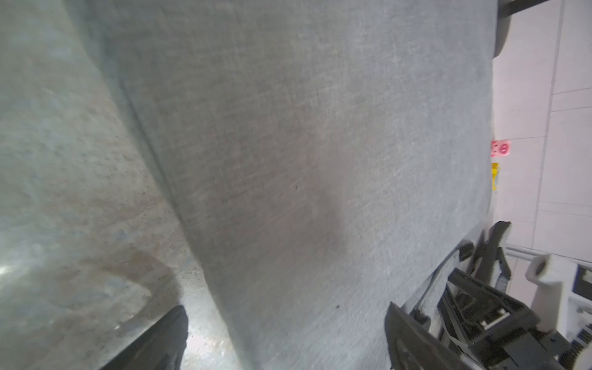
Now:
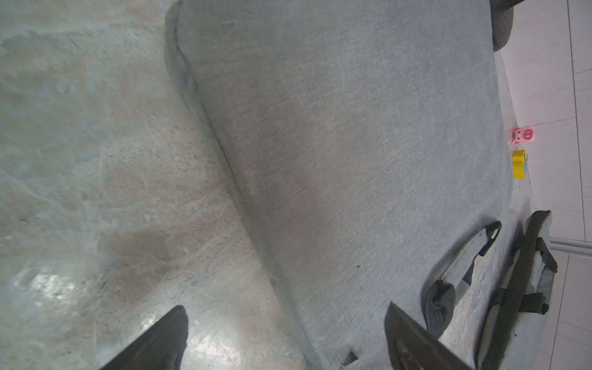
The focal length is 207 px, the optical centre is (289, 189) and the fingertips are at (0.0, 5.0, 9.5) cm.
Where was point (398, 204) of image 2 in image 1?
[391, 233]
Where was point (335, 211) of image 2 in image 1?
[318, 243]
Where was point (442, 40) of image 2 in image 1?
[455, 47]
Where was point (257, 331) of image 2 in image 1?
out of view
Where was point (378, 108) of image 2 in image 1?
[382, 117]
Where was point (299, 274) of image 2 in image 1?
[265, 329]
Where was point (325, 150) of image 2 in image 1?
[312, 166]
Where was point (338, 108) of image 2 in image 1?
[335, 111]
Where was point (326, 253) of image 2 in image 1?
[302, 296]
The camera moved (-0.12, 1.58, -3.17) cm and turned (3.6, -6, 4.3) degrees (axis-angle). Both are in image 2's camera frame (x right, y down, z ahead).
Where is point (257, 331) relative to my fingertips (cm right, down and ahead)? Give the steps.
Same point in image 1: out of view, so can't triangulate
Depth ≈ 14.4 cm
Right of the camera ≈ -2.2 cm
Down from the camera ≈ 9.2 cm
From the fingertips = (right, down, depth) - fingertips = (-2.2, 9.2, 14.4) - (0.0, 5.0, 9.5) = (-2.2, 4.2, 4.9) cm
Would the fingertips close on that exact spot? no
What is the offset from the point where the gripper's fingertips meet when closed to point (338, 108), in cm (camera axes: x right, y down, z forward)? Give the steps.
Same point in image 1: (335, 111)
Lens distortion: small
With the camera's turn undone = (335, 111) rotated by (-3.6, 6, -4.3) degrees = (351, 120)
Parallax in x = 351 - 338 = 13 px
Pixels from centre = 351 - 289 = 62 px
Depth = (focal length × move right - pixels from centre × move ahead) / parallax = (207 × (-0.12) - 62 × (-3.17)) / 13 = (-24.84 - (-196.54)) / 13 = 171.7 / 13 = 13.2 cm
Right of the camera ≈ 3.1 cm
Down from the camera ≈ -4.9 cm
From the fingertips = (right, down, depth) - fingertips = (3.1, -4.9, 13.2) - (0.0, 5.0, 9.5) = (3.1, -9.9, 3.7) cm
Would the fingertips close on that exact spot? no
